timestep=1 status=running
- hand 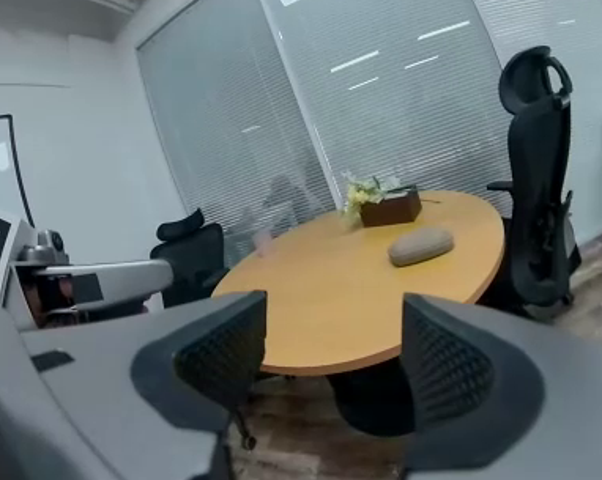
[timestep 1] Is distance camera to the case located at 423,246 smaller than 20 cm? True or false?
false
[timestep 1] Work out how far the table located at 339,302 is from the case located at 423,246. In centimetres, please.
22.7 cm
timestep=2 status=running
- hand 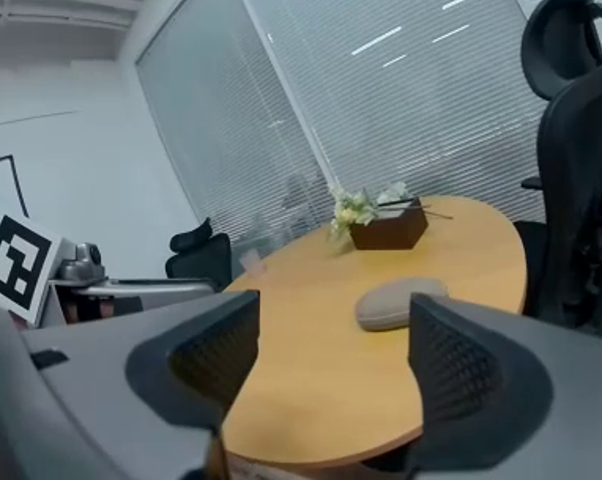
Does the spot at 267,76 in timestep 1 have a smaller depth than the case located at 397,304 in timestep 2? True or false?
false
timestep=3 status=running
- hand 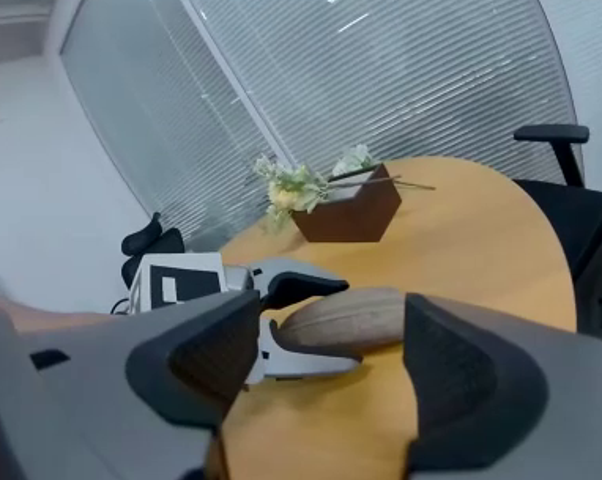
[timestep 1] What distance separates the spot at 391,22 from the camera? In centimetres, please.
80.1 cm
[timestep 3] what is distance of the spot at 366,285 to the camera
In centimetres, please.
34.5 cm
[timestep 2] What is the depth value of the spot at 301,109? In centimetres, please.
98.9 cm
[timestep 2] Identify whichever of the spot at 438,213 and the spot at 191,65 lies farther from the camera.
the spot at 191,65
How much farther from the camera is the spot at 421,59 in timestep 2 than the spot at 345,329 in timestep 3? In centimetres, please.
45.9 cm
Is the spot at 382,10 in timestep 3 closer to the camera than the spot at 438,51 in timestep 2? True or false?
true
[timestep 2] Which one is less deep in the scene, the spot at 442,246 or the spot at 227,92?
the spot at 442,246
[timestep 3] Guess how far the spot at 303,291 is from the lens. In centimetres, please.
27.5 cm
